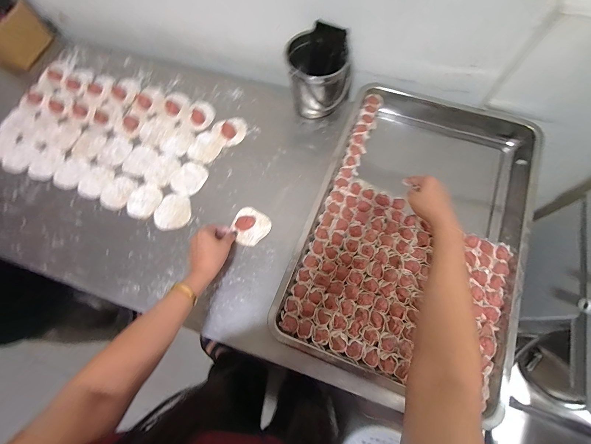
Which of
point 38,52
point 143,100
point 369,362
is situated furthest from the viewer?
point 38,52

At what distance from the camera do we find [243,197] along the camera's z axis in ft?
2.057

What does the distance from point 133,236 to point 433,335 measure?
1.928ft

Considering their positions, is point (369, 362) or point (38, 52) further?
point (38, 52)

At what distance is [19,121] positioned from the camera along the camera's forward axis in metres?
0.726

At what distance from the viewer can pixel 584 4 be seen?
0.423 metres

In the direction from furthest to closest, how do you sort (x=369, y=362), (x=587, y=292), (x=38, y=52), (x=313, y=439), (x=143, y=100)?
1. (x=313, y=439)
2. (x=38, y=52)
3. (x=143, y=100)
4. (x=587, y=292)
5. (x=369, y=362)

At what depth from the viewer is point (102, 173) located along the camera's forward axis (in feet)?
2.198

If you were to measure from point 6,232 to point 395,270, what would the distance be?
82.1cm

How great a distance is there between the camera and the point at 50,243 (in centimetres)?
61.6

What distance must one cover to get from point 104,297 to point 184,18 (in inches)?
30.55

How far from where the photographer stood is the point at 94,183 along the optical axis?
0.663 metres

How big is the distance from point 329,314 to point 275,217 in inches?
8.97

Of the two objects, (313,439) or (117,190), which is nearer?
(117,190)

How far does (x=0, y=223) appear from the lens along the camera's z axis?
633 mm

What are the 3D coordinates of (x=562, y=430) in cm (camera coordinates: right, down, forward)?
(71.4, 55.9, 76.4)

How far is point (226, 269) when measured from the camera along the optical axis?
579mm

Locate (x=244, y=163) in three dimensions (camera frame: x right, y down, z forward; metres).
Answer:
(-0.116, -0.133, 0.652)

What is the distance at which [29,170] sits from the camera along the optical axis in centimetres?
67.8

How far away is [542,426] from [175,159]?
1214 millimetres

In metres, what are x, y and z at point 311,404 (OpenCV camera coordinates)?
(0.062, 0.688, 1.076)

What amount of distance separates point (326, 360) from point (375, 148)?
59.3 cm

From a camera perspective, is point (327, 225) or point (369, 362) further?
point (327, 225)
